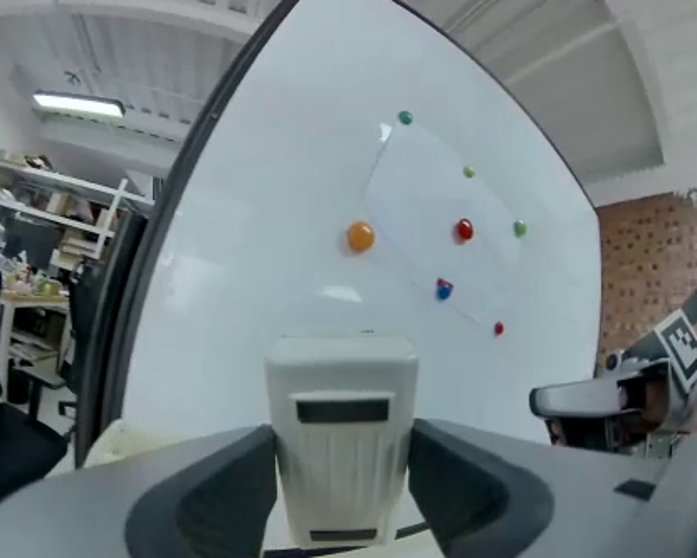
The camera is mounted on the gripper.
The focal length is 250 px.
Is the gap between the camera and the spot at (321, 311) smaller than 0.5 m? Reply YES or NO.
YES.

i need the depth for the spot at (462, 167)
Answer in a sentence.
It's 0.371 m away.

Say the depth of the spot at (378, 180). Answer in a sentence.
The spot at (378, 180) sits about 0.294 m away.

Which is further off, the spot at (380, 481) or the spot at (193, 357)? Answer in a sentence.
The spot at (193, 357) is further.

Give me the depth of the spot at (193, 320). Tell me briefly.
About 0.194 m from the camera.

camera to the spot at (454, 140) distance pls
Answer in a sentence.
The camera is 0.370 m from the spot at (454, 140).

